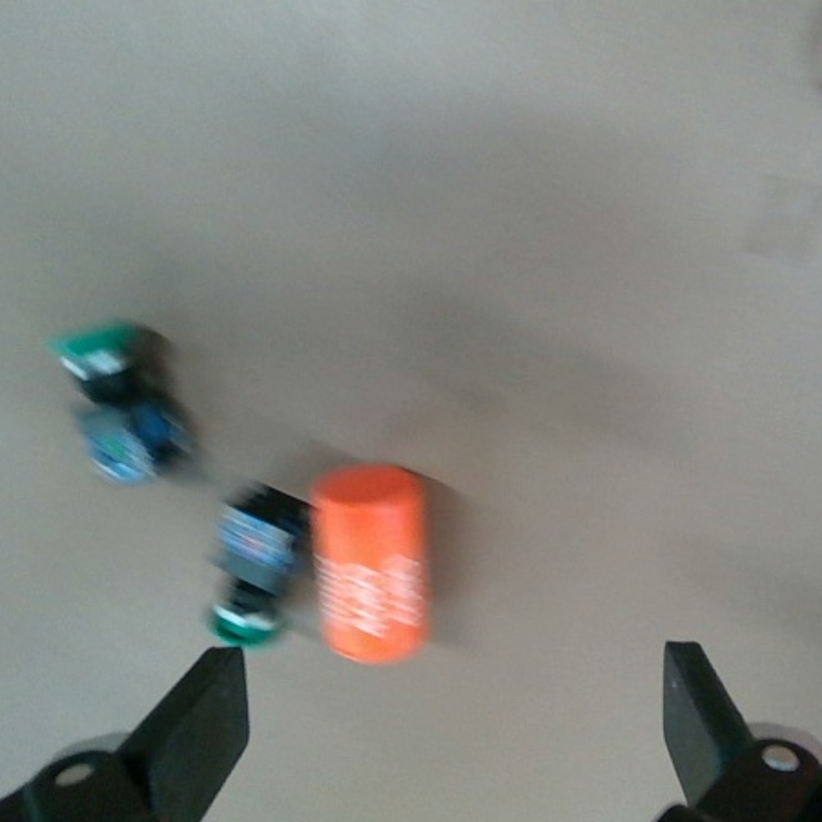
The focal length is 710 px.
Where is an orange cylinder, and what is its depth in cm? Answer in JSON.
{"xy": [365, 507], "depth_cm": 30.9}
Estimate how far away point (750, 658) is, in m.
0.315
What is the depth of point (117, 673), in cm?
44.5
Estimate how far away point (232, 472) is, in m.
0.373
